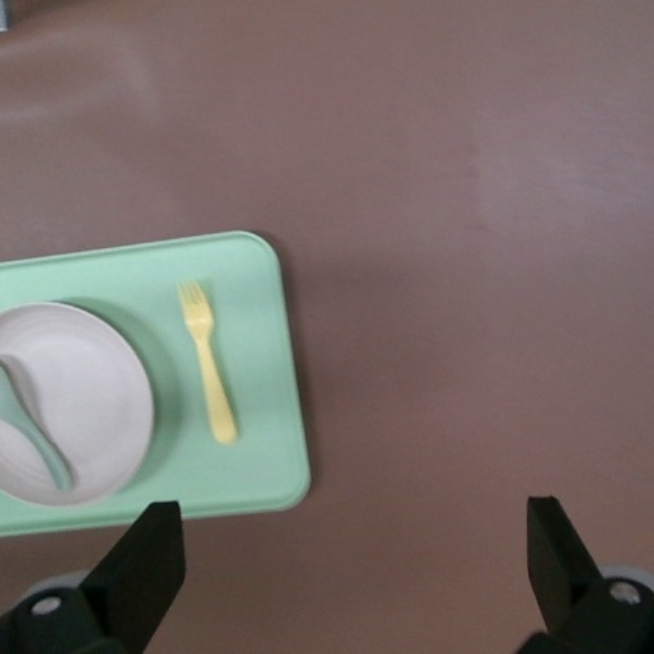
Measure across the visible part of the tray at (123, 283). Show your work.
True size ~ 26.9 cm
Opposite edges: (84, 253), (121, 523)
Apparent size = sqrt((121 - 84)**2 + (523 - 253)**2) = 273 px
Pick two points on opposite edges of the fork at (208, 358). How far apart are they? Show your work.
True size ~ 15.9 cm
Opposite edges: (189, 281), (229, 443)
Apparent size = sqrt((229 - 189)**2 + (443 - 281)**2) = 167 px
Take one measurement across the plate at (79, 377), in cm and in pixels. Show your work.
True size ~ 19.8 cm
Opposite edges: (51, 303), (51, 504)
Apparent size = 504 - 303 = 201 px
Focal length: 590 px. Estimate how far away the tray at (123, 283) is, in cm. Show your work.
Depth = focal length * true size / apparent size = 590 * 26.9 / 273 = 58.1 cm
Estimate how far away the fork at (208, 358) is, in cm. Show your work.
Depth = focal length * true size / apparent size = 590 * 15.9 / 167 = 56.2 cm
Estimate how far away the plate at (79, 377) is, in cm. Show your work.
Depth = focal length * true size / apparent size = 590 * 19.8 / 201 = 58.1 cm
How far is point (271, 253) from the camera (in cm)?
53.9
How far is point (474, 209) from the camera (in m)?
0.529
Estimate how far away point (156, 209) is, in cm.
54.4
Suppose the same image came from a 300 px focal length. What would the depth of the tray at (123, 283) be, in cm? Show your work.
Depth = focal length * true size / apparent size = 300 * 26.9 / 273 = 29.6 cm
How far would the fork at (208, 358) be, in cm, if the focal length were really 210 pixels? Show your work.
Depth = focal length * true size / apparent size = 210 * 15.9 / 167 = 20.0 cm
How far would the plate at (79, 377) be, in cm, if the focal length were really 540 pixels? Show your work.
Depth = focal length * true size / apparent size = 540 * 19.8 / 201 = 53.2 cm
